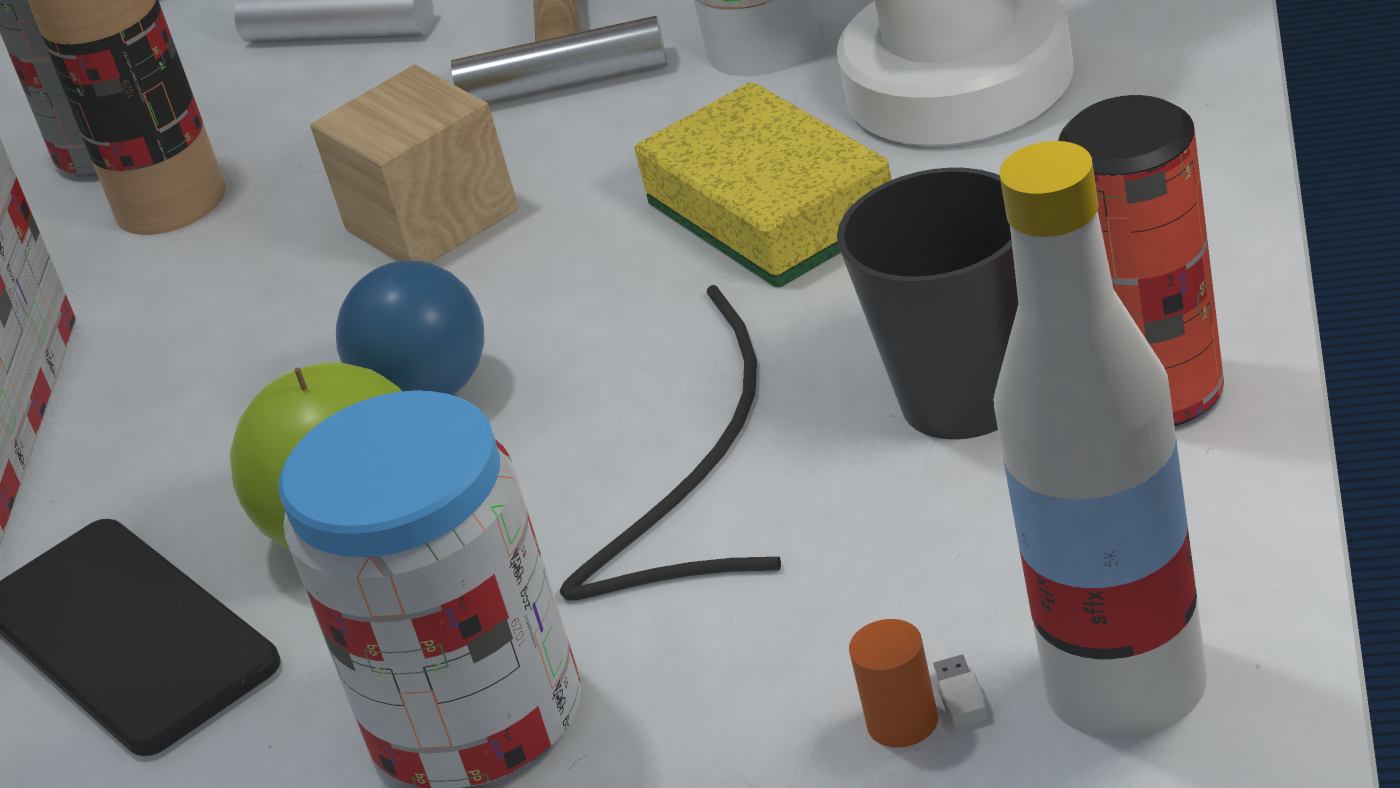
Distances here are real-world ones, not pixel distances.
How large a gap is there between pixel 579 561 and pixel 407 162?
26.3 cm

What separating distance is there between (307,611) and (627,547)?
0.451 feet

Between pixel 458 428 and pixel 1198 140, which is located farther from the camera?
pixel 1198 140

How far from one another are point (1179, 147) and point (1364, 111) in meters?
1.976

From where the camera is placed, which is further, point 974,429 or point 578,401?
point 578,401

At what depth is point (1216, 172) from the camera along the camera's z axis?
128.8cm

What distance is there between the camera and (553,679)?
41.74 inches

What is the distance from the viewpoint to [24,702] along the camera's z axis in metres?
1.163

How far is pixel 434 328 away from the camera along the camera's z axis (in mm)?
1228

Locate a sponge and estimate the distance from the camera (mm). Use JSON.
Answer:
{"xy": [759, 180], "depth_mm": 1298}

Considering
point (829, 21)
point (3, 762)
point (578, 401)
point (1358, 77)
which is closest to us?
point (3, 762)

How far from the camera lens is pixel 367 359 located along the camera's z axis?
1231mm

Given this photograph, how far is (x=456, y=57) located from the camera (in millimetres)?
1521

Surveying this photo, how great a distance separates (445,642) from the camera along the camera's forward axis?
1.017 metres

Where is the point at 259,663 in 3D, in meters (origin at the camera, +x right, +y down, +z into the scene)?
(-0.179, 0.110, 1.138)

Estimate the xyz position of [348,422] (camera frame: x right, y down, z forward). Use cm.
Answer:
(-13.1, 1.1, 104.0)

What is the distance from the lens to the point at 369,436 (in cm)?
103.0

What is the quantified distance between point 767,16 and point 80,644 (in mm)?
486
